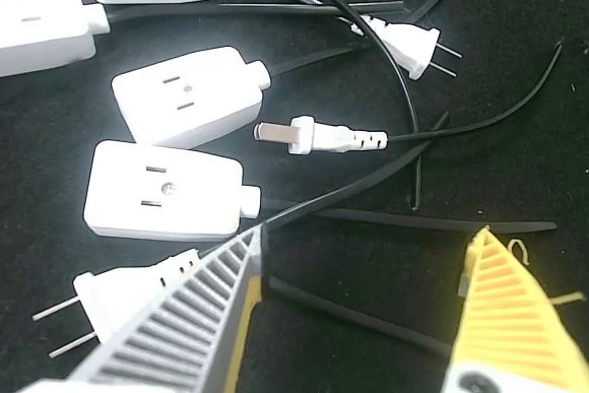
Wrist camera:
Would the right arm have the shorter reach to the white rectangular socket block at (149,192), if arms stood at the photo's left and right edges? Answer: no
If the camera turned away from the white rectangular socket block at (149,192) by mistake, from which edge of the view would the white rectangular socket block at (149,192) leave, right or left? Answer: left
